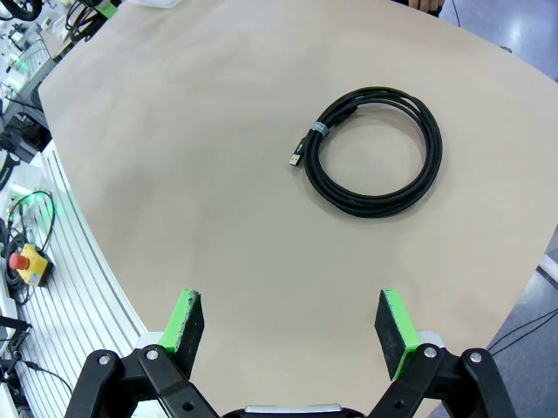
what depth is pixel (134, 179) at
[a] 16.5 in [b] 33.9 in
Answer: [a] 16.5 in
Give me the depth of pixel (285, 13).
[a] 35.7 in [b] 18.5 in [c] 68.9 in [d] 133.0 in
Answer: [b] 18.5 in
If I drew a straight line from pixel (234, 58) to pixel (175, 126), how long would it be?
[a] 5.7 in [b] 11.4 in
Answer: [a] 5.7 in
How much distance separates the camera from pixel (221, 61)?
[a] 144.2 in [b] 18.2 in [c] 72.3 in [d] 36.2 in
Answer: [b] 18.2 in
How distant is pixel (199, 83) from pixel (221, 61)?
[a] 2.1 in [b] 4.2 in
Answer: [a] 2.1 in
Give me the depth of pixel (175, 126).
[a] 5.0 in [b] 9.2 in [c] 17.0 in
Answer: [c] 17.0 in
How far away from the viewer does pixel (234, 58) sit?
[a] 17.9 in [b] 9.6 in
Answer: [a] 17.9 in
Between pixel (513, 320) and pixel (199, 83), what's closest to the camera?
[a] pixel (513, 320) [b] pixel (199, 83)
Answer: [b] pixel (199, 83)
